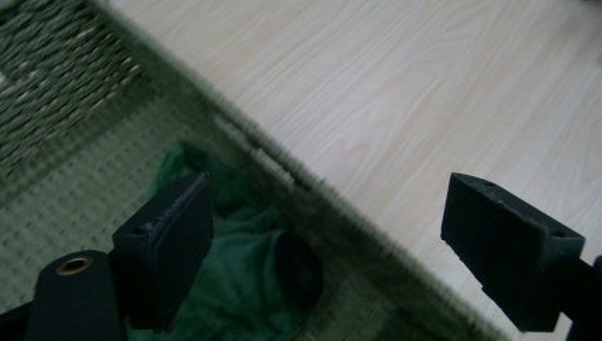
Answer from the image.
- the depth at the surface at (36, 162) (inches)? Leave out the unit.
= 11.3
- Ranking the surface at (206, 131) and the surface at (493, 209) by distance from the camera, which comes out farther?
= surface at (206, 131)
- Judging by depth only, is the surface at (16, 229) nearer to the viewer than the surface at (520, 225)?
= No
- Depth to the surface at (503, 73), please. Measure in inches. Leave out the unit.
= 12.7
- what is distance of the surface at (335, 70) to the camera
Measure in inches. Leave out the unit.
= 12.9
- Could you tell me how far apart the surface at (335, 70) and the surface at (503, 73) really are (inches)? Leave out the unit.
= 6.9
